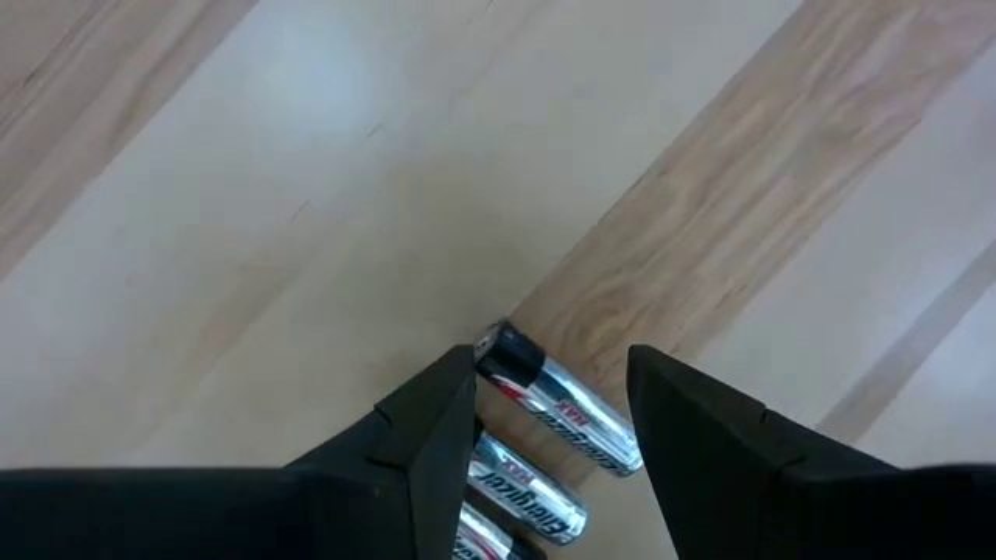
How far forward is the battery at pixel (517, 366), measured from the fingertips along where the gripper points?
roughly 7mm
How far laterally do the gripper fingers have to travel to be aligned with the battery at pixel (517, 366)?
7mm left
